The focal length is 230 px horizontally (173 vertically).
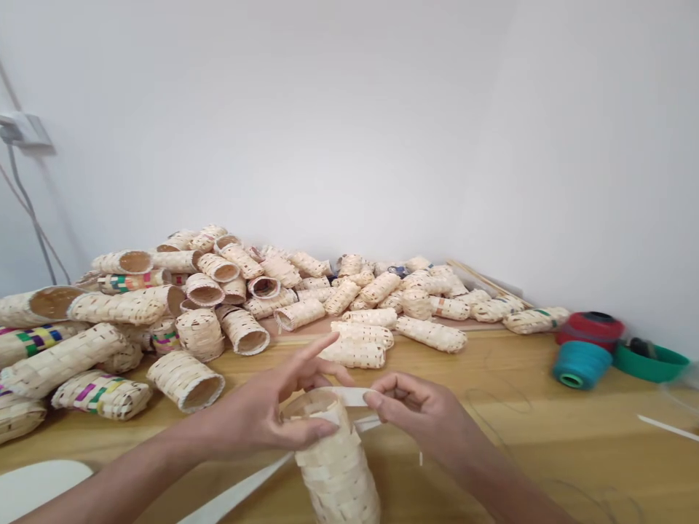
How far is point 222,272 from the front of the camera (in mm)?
496

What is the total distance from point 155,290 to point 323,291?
361 mm

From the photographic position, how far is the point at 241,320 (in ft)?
1.368

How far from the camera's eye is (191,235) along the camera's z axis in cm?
53.8

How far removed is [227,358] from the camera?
0.387m

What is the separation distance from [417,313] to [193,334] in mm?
429

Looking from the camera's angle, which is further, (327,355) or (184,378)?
(327,355)

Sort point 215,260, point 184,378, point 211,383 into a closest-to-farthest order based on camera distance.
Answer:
point 184,378, point 211,383, point 215,260

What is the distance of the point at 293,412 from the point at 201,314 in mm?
256

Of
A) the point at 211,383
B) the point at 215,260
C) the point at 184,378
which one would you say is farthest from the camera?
the point at 215,260

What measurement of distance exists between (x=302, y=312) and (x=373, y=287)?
6.99 inches

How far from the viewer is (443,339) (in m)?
0.438

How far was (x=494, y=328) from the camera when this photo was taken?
21.95 inches

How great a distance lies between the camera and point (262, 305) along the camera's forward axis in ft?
1.642

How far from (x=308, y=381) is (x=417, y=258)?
566 millimetres

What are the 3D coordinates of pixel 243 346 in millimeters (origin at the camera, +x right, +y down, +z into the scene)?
(-204, 217, 413)

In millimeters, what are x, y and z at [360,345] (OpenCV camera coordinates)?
(15, 182, 382)

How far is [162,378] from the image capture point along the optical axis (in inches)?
11.02

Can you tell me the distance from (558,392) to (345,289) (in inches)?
15.45

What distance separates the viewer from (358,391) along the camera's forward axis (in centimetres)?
22.5

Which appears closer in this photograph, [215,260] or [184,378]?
[184,378]

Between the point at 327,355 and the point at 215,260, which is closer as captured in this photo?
the point at 327,355

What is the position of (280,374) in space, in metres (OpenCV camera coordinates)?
(-0.058, 0.126, 0.186)
